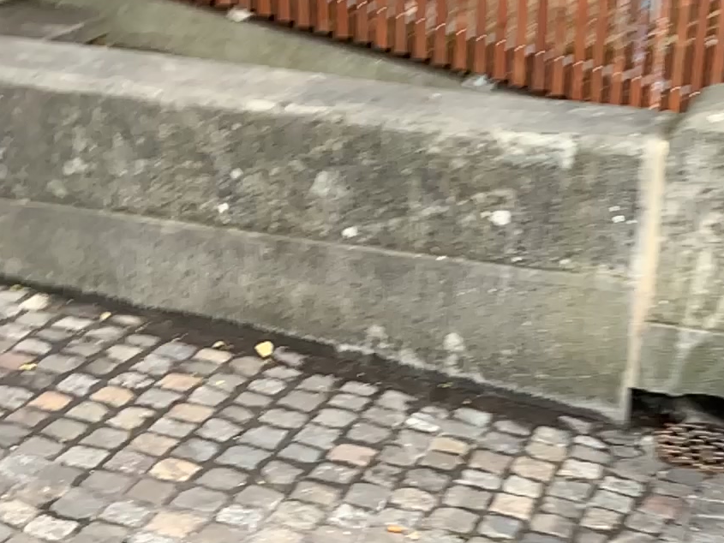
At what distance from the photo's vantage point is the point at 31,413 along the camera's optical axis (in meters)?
3.19

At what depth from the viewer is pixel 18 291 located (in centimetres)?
388

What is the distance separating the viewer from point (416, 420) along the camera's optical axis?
3.35m

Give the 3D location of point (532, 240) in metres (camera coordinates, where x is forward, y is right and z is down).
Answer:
(3.42, 0.43, -0.08)

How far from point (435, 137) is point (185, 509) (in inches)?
45.3

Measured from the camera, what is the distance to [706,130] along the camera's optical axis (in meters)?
3.23

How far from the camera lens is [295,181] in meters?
3.58

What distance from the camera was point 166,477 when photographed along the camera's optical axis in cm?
297

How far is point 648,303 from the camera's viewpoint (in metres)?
3.37

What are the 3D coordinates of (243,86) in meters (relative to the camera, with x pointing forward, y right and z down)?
(3.78, -0.31, -0.50)

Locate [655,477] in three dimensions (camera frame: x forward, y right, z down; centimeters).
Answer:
(315, 69, 49)

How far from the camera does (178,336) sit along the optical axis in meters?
3.69

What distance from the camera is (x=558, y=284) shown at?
343 cm
